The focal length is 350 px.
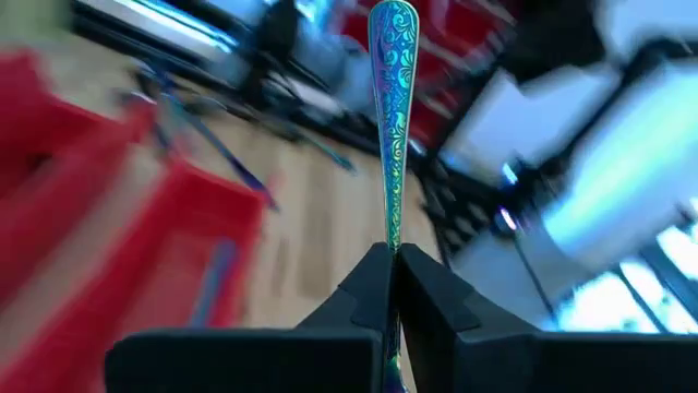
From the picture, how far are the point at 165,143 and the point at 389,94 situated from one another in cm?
44.8

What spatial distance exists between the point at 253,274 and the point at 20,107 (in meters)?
0.268

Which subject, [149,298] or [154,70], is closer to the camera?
[149,298]

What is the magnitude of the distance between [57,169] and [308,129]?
1.437ft

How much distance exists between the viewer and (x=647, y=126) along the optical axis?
2.417 metres

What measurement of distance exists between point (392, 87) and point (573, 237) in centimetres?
329.3

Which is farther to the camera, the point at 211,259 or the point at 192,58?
the point at 192,58

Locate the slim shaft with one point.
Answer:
(393, 231)

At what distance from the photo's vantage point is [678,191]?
2359 mm

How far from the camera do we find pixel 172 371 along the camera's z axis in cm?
3.5

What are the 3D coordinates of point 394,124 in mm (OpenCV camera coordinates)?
(12, -21, 99)

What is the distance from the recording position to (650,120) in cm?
239.8

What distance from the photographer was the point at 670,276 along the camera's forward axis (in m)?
2.357

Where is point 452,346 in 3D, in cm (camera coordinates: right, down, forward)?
(1.5, 2.3, 5.4)

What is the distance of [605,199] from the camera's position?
8.717 feet

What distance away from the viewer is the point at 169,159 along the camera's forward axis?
44.4 cm

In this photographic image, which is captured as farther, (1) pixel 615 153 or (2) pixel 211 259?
(1) pixel 615 153

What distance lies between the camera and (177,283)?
1.101 feet
